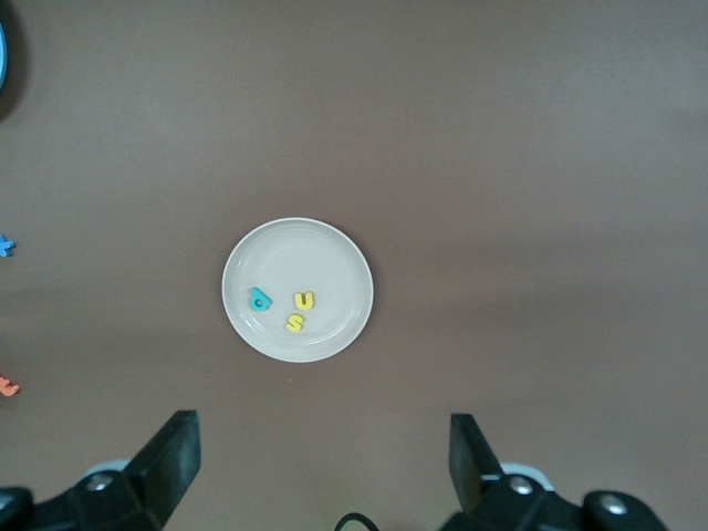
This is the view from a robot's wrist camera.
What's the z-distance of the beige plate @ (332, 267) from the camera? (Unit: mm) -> 574
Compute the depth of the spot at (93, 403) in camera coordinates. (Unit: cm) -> 62.4
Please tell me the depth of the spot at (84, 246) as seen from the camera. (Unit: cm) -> 57.0
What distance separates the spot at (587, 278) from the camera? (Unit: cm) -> 58.7
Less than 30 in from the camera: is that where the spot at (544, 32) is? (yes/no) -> Yes
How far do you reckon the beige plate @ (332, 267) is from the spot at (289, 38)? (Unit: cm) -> 28.7
